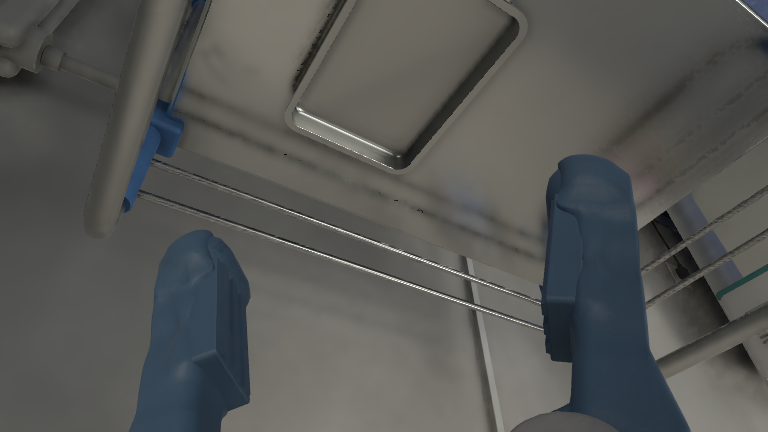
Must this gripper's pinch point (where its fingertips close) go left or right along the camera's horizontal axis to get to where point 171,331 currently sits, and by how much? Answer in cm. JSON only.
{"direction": "left", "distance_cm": 4.3}

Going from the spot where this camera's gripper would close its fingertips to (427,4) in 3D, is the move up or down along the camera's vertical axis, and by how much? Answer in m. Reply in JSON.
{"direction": "up", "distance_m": 0.188}

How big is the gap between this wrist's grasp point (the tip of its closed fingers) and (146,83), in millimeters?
238

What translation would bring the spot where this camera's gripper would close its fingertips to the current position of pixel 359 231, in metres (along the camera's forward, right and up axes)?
(0.853, -0.047, -0.026)

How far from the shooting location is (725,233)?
1453mm

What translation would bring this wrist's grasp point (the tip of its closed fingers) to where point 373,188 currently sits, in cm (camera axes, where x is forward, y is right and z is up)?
(49.1, -1.3, 3.6)

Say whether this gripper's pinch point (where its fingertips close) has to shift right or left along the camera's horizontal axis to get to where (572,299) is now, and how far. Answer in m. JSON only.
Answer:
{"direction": "right", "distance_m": 0.029}

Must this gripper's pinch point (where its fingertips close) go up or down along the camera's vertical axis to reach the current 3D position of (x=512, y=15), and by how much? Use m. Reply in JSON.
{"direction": "up", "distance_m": 0.172}

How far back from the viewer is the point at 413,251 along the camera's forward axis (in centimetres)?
102.4

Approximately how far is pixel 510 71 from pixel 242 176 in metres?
0.548

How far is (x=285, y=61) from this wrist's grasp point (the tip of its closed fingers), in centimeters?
40.8

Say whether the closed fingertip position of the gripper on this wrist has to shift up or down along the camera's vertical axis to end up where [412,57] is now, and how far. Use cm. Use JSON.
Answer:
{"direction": "up", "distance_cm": 15.3}

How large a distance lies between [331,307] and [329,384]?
129 millimetres

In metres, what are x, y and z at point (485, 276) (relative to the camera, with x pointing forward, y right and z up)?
(1.100, 0.216, -0.129)

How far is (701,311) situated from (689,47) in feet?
4.454

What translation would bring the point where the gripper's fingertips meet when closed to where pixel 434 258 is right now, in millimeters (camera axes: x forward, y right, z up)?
(923, 101, -83)

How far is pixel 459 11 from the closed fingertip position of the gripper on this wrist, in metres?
0.387

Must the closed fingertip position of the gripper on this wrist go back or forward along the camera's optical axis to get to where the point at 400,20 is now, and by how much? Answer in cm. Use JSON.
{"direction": "forward", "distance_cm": 33.8}

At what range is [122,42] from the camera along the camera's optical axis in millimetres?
951

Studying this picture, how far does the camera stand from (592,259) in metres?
0.088
